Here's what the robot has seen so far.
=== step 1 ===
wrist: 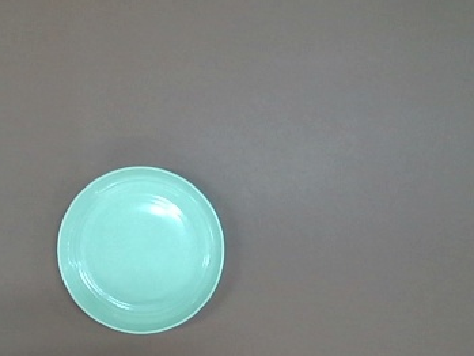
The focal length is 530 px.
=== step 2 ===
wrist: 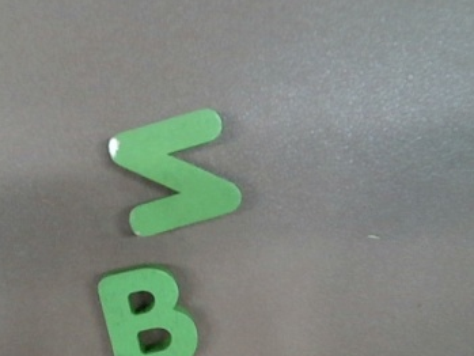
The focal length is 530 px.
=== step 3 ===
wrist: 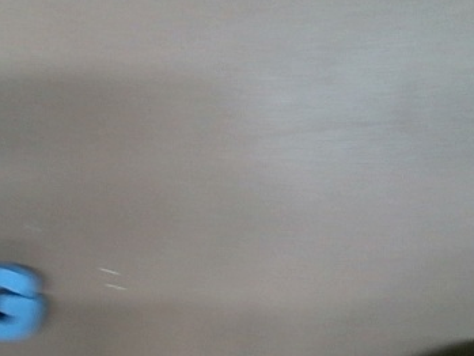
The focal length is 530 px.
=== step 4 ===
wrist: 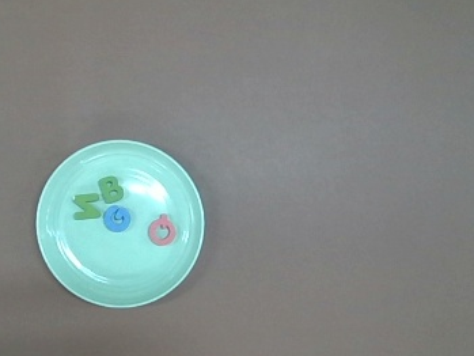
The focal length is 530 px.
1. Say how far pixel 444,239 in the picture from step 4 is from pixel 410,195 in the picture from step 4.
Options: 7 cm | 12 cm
7 cm
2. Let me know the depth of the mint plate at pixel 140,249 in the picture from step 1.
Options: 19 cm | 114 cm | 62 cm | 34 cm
62 cm
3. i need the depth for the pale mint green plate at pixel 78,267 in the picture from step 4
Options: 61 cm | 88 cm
61 cm
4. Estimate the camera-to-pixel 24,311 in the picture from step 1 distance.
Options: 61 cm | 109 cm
61 cm
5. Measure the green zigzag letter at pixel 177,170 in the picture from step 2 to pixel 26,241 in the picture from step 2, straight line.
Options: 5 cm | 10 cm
5 cm
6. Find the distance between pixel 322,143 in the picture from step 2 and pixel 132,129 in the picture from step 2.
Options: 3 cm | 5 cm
5 cm
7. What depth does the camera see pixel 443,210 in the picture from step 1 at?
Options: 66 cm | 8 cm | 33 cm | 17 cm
66 cm
